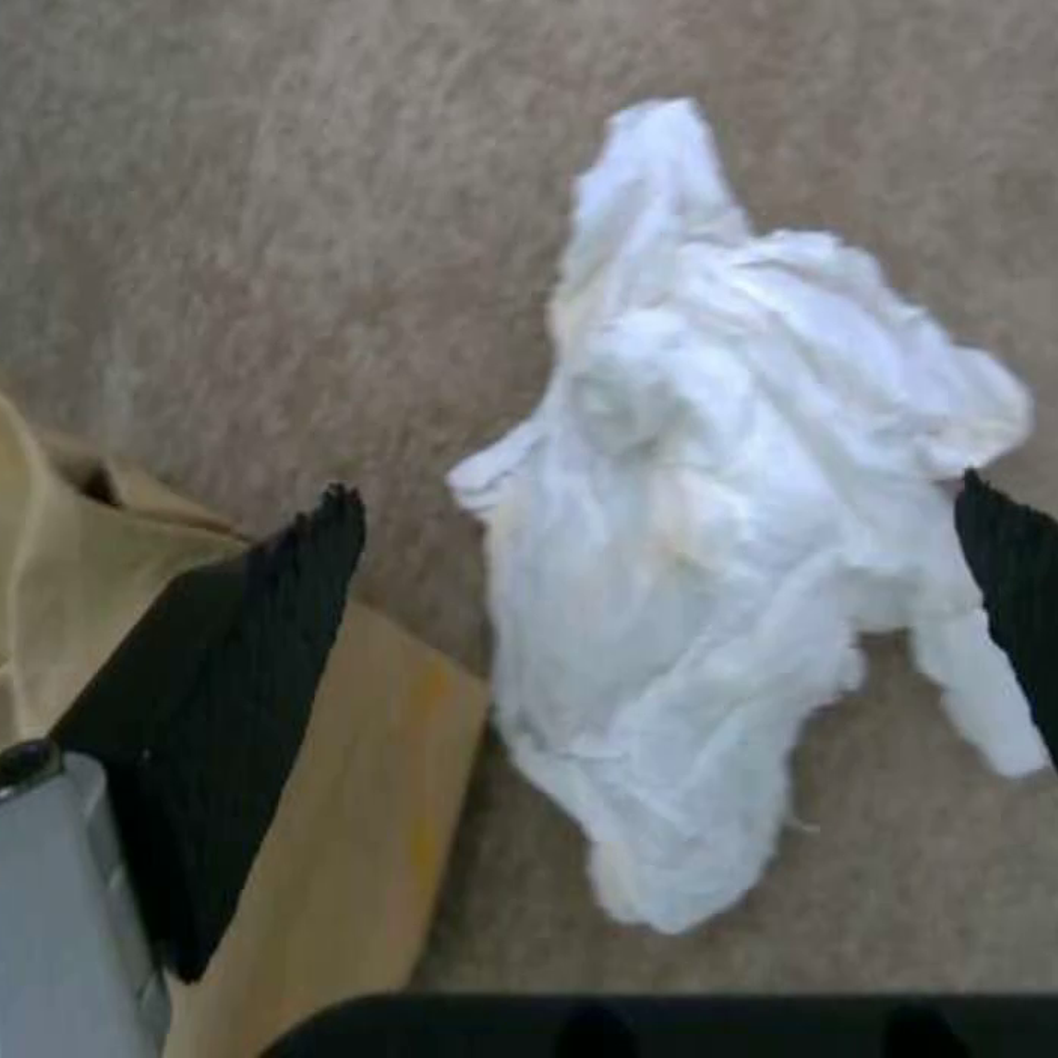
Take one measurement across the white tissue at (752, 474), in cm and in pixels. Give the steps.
Actual span: about 10.2 cm
Endpoints: (490, 595), (996, 363)
Span in the image = sqrt((996 - 490)^2 + (595 - 363)^2) = 557 px
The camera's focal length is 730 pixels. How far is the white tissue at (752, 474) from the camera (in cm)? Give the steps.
Depth = focal length * actual span / span in the image = 730 * 10.2 / 557 = 13.4 cm
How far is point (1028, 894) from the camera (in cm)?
12.2
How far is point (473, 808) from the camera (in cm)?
16.2
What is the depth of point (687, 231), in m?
0.130
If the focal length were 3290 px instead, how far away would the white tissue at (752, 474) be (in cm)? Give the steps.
Depth = focal length * actual span / span in the image = 3290 * 10.2 / 557 = 60.2 cm
